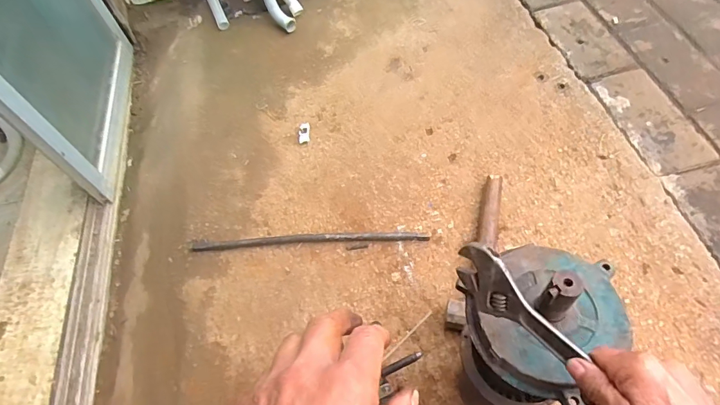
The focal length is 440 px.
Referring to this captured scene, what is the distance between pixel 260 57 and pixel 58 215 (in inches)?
26.47

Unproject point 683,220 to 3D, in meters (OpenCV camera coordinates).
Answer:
(0.607, 0.034, 0.828)

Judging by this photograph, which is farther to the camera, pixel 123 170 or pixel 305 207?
pixel 123 170

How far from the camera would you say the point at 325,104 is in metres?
1.127

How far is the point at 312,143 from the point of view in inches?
41.40

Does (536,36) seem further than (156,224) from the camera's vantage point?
Yes

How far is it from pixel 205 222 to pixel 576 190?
2.556 feet

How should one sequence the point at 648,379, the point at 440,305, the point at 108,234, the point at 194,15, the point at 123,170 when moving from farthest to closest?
1. the point at 194,15
2. the point at 123,170
3. the point at 108,234
4. the point at 440,305
5. the point at 648,379

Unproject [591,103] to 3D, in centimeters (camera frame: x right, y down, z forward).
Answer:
(53.5, -23.0, 102.0)

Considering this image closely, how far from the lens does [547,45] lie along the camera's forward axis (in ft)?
3.768

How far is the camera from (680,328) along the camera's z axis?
2.384 feet

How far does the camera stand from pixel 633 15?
3.871 ft

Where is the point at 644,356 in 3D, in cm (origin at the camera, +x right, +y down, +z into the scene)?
(20.7, 11.2, 32.0)

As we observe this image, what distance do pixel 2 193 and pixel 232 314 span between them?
2.759 ft

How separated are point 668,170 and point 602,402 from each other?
2.491ft

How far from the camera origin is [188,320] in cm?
82.9

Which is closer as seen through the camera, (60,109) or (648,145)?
(648,145)

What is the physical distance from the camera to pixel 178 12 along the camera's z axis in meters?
1.451

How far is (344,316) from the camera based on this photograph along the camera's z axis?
29.6 centimetres

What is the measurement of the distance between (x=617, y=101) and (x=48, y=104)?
53.05 inches

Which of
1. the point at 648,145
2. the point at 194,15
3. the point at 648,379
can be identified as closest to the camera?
the point at 648,379

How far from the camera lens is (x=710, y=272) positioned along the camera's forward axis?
2.535 ft

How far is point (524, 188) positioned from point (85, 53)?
1.225m
